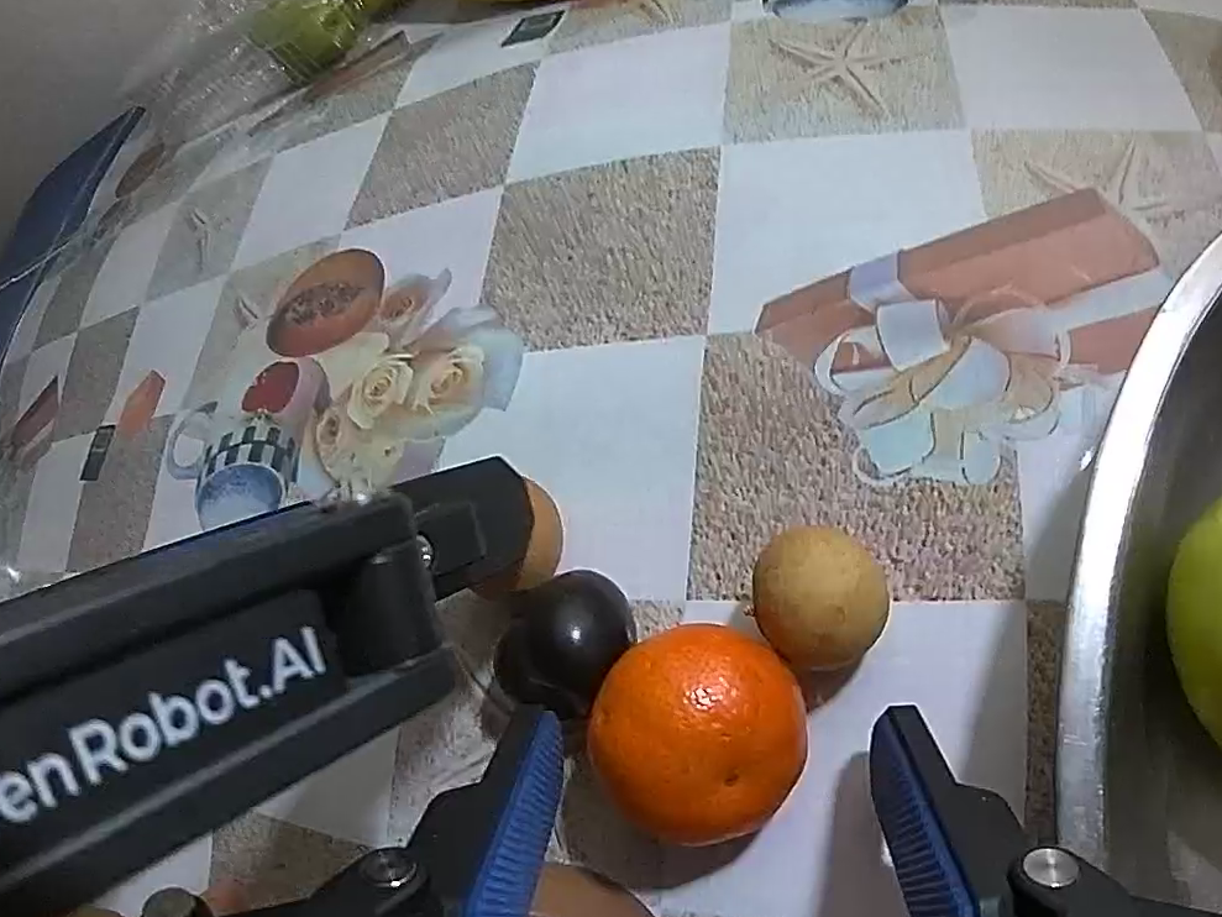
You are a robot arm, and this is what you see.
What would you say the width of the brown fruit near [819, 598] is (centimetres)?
2.4
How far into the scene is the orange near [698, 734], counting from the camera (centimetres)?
11.0
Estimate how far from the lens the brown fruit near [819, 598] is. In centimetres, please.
11.9
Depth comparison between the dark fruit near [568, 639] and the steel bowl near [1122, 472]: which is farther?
dark fruit
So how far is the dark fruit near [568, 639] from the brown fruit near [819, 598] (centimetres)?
4.4
